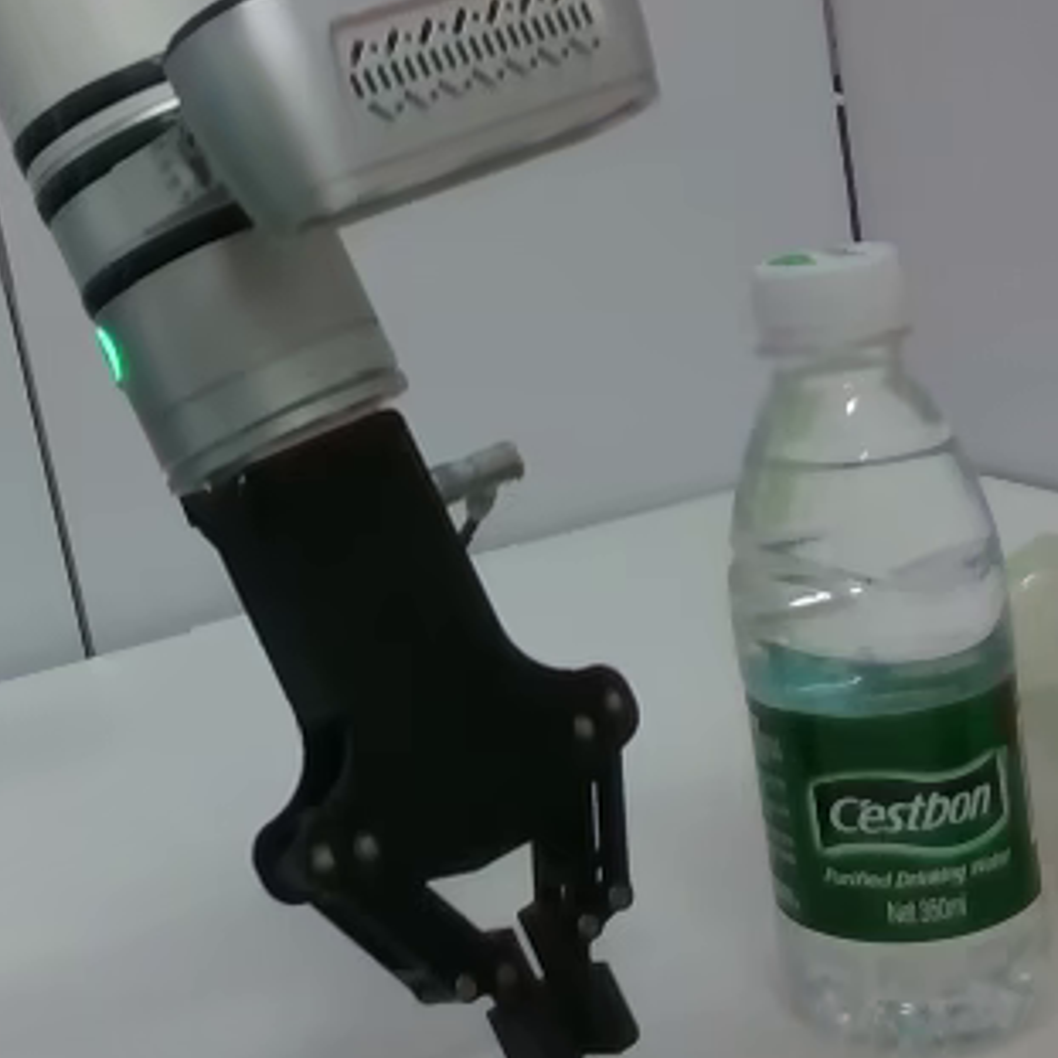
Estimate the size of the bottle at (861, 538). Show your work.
Physical size ~ 18.0 cm
Edge pixels: (826, 252), (926, 1052)
Apparent size = sqrt((926 - 826)**2 + (1052 - 252)**2) = 806 px
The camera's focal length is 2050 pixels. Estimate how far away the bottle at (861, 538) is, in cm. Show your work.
Distance = focal length * physical size / apparent size = 2050 * 18.0 / 806 = 45.8 cm
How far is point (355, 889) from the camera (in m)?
0.414
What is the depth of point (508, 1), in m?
0.368
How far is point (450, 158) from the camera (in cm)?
36.4
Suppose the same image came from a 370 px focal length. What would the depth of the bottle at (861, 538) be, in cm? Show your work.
Distance = focal length * physical size / apparent size = 370 * 18.0 / 806 = 8.3 cm
